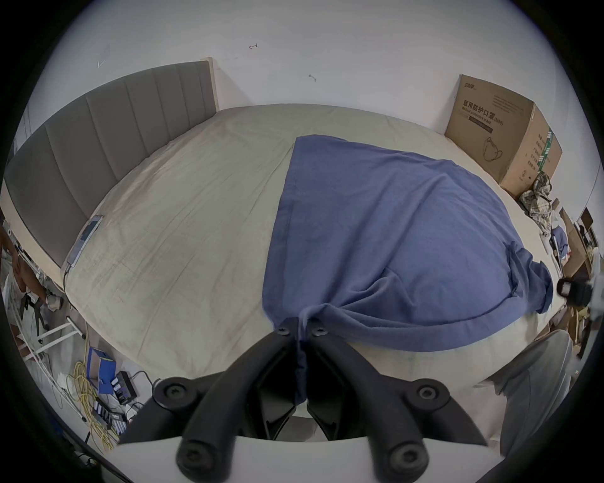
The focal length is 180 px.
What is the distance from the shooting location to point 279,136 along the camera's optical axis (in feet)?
1.402

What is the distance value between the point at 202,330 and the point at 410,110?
1330 millimetres

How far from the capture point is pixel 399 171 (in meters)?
0.324

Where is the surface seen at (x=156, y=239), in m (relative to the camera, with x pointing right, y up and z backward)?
(-0.217, 0.004, -0.209)

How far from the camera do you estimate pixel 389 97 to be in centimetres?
73.1

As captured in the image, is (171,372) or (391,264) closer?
(171,372)

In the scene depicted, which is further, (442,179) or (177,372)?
(442,179)

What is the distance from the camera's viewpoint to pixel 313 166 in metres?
0.320

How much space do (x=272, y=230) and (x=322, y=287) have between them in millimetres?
99

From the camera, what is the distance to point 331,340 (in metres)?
0.080

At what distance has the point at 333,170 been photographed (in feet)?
1.023

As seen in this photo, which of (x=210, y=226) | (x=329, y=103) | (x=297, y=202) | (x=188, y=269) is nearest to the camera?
(x=188, y=269)

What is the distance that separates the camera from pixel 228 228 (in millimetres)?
222

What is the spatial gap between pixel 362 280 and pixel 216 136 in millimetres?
587

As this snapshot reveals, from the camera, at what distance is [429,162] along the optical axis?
36.9 centimetres

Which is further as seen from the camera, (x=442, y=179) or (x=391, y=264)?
(x=442, y=179)

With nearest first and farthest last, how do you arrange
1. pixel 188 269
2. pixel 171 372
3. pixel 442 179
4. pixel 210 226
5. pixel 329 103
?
1. pixel 171 372
2. pixel 188 269
3. pixel 210 226
4. pixel 442 179
5. pixel 329 103

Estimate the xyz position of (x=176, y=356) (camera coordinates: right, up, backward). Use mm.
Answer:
(-123, -112, -121)

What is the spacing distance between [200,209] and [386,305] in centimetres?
28.1

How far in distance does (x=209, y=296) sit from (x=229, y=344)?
0.180 ft

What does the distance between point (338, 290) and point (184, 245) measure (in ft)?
0.654

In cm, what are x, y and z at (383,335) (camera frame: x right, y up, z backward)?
(7.2, -8.3, -13.5)

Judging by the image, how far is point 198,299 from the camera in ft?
0.530
